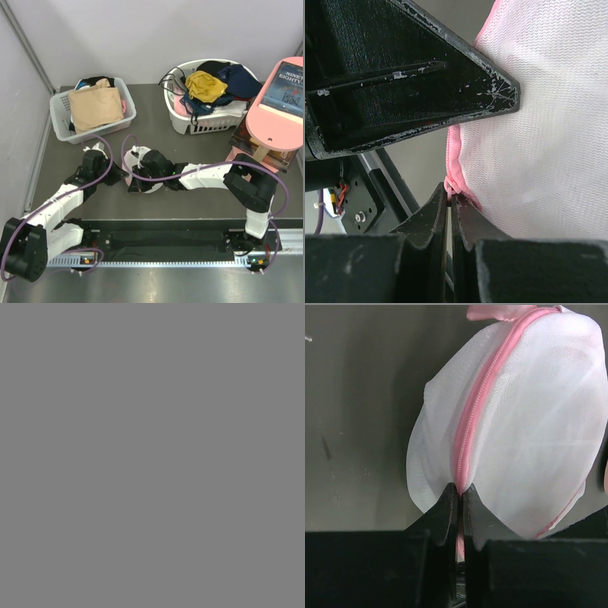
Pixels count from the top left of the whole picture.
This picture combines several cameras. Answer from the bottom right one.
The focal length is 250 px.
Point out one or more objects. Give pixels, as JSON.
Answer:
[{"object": "small white mesh laundry bag", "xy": [538, 419]}]

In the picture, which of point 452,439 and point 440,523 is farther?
point 452,439

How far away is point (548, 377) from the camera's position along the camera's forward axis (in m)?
0.163

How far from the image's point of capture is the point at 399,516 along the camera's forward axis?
199mm

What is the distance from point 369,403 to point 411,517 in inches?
3.94

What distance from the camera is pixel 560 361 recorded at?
0.161 metres

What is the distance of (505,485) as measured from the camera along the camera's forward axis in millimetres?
183

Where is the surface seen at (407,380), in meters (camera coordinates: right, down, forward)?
(-0.034, -0.052, 0.170)

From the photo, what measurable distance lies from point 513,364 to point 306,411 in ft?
0.391

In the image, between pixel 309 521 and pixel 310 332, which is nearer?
pixel 310 332

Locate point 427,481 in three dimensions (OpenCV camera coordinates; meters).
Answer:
(-0.019, 0.017, 0.162)

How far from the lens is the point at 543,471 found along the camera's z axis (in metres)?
0.196

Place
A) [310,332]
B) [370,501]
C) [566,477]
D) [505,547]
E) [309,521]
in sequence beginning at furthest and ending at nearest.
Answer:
[566,477], [370,501], [309,521], [310,332], [505,547]

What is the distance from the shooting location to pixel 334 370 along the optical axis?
0.141 metres

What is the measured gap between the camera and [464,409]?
127mm

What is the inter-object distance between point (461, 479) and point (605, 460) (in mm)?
426

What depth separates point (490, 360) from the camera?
128mm

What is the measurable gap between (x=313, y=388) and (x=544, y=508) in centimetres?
18.5
